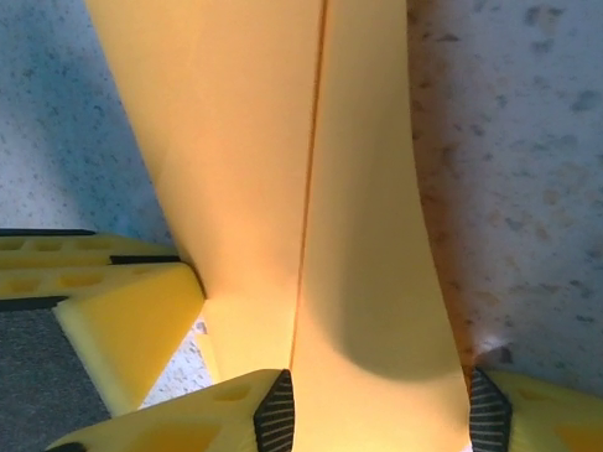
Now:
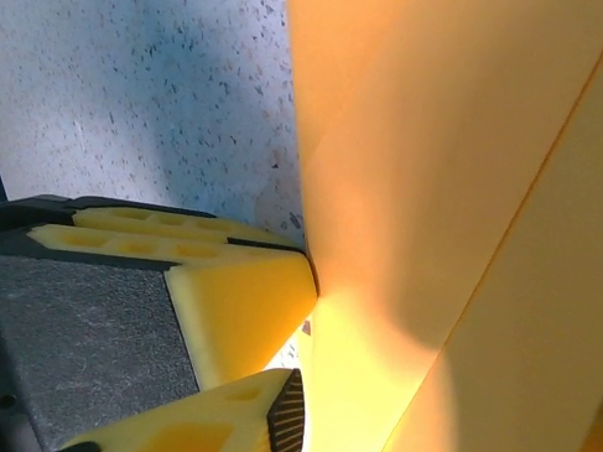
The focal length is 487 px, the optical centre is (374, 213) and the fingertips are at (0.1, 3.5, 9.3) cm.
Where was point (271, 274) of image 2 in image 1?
[159, 288]
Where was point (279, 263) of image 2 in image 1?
[165, 276]
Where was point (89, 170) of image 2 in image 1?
out of view
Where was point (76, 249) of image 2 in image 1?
out of view
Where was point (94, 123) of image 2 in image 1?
out of view
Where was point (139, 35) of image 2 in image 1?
[14, 59]
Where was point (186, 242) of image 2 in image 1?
[68, 269]
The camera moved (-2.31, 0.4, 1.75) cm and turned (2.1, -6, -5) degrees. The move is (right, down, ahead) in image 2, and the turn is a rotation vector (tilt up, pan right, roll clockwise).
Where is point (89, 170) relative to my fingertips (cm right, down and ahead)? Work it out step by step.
Match in image 1: out of view, so can't triangulate
Depth by eye ~ 26.4 cm
Right of the camera ~ -15.6 cm
Down from the camera ~ -2.3 cm
From the fingertips = (right, down, depth) - fingertips = (-15.6, -2.3, 26.4) - (0.1, 3.5, 9.3) = (-15.7, -5.8, 17.1) cm
Would the fingertips close on that exact spot? no
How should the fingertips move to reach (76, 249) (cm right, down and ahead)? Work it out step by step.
Match in image 1: out of view, so can't triangulate
Depth by eye ~ 10.0 cm
Right of the camera = (x - centre x) * depth / focal length = (76 - 374) * 10.0 / 487 = -6.1 cm
Down from the camera = (y - centre y) * depth / focal length = (249 - 213) * 10.0 / 487 = 0.7 cm
From the fingertips = (right, down, depth) - fingertips = (-6.1, 0.7, 10.0) - (0.1, 3.5, 9.3) = (-6.2, -2.8, 0.7) cm
Would the fingertips close on that exact spot? no
